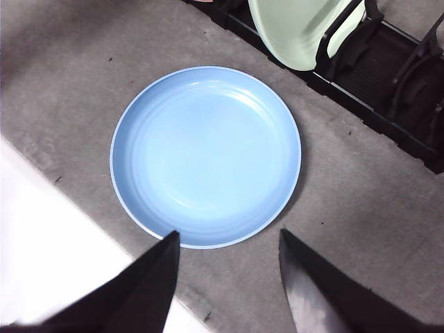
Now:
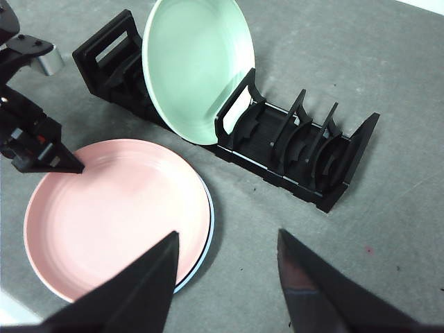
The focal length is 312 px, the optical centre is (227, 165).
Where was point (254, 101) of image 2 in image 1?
[368, 17]
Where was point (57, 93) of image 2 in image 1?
out of view
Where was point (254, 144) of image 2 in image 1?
[358, 75]
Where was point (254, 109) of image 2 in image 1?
[366, 29]
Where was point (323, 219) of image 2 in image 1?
[430, 181]
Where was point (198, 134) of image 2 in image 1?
[293, 55]
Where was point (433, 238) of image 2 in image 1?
out of view
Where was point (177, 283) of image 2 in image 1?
[251, 227]
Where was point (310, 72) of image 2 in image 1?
out of view
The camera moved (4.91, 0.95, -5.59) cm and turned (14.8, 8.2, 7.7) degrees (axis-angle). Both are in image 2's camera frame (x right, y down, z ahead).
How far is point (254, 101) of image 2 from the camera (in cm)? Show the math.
Same point in image 1: (368, 17)
Lens distortion: small
Corrected for the turn = (368, 17) rotated by (-14.8, -8.2, -7.7) degrees = (295, 99)
Parallax in x = 295 - 254 = 41 px
Pixels from centre = 295 - 227 = 68 px
Depth = (focal length × move right - pixels from centre × move ahead) / parallax = (312 × 4.91 - 68 × (-5.59)) / 41 = (1531.92 - (-380.12)) / 41 = 1912.04 / 41 = 46.6 cm
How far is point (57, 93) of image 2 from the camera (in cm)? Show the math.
Same point in image 1: out of view, so can't triangulate
Depth by eye ≈ 50.1 cm
